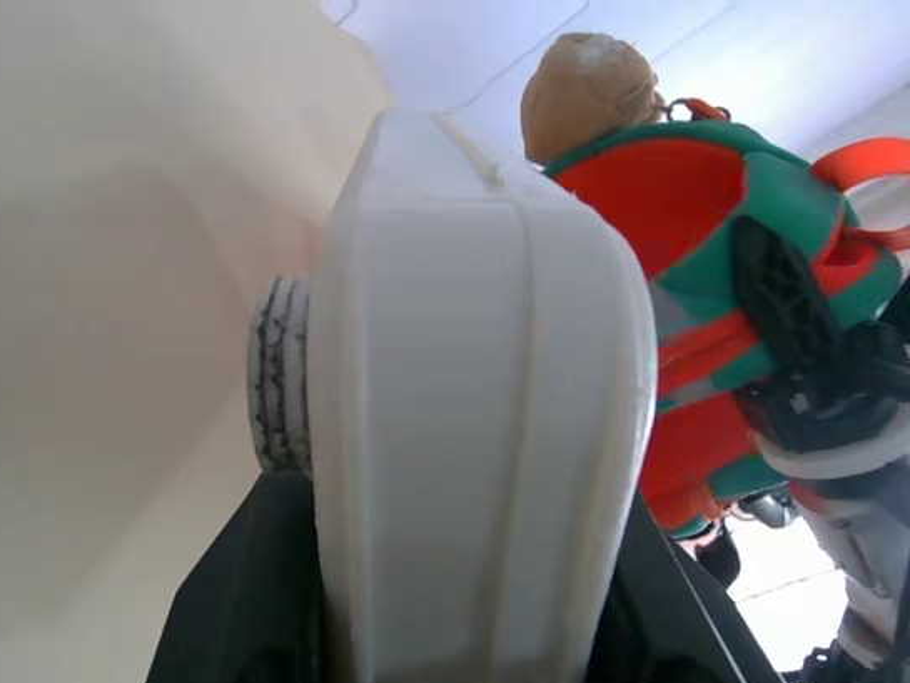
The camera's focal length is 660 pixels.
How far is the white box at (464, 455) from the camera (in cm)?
5.6
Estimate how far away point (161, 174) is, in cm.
24.6
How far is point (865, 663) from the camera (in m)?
0.307
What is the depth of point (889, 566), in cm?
26.6
